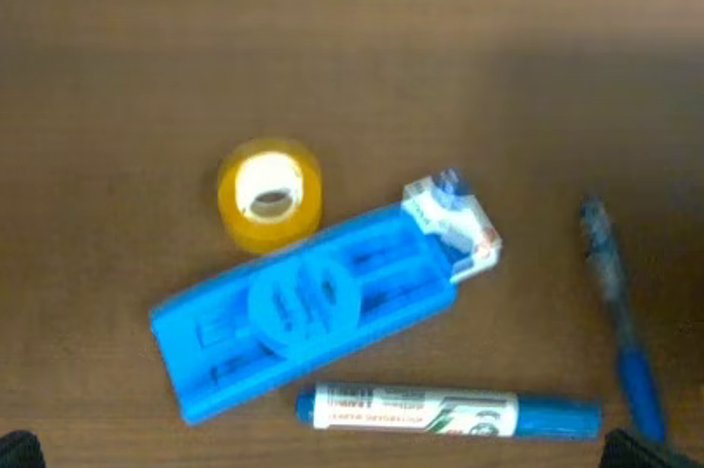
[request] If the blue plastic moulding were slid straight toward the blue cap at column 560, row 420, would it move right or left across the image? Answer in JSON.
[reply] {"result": "right"}
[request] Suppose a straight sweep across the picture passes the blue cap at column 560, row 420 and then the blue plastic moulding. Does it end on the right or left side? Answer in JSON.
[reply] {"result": "left"}
